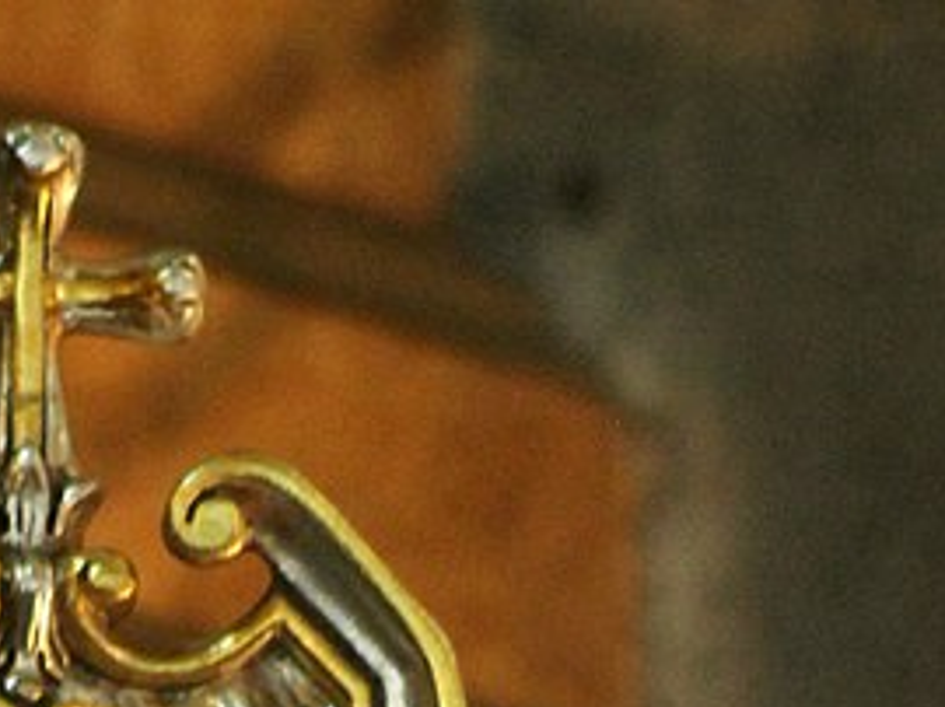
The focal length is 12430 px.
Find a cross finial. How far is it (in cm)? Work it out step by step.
Position in the image: (33, 323)
Endpoints: (15, 540), (40, 124)
Apparent size = √((40 − 15)² + (540 − 124)²) = 417 px
Physical size ≈ 8.9 cm
Distance = focal length × physical size / apparent size = 12430 × 8.9 / 417 = 265.3 cm
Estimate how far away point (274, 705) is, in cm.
263.3
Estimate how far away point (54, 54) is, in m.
3.478
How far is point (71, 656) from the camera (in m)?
2.626
